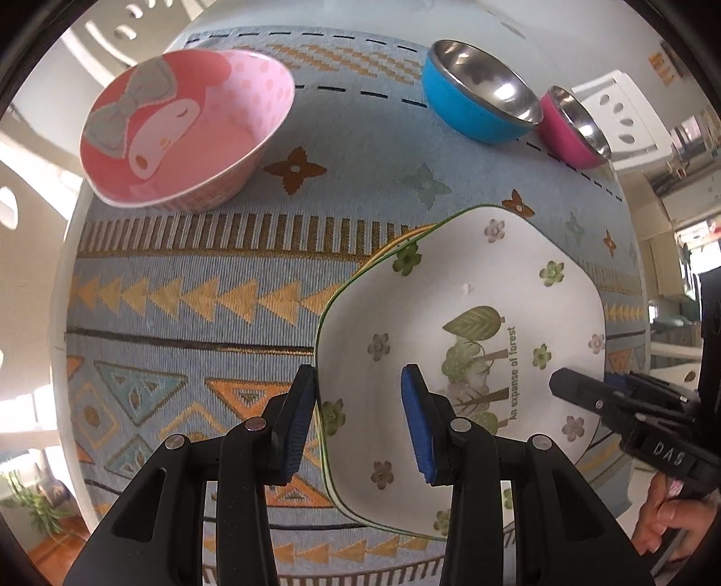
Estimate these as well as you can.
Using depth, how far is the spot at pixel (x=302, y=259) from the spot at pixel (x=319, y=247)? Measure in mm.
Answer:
~13 millimetres
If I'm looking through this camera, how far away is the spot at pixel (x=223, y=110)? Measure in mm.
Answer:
~155 millimetres
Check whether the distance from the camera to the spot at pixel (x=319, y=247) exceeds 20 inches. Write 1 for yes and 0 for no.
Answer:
0
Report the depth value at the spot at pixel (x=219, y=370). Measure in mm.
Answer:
~148 millimetres
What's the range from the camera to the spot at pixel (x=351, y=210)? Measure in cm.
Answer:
~18 centimetres
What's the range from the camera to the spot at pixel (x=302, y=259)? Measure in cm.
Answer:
~17 centimetres
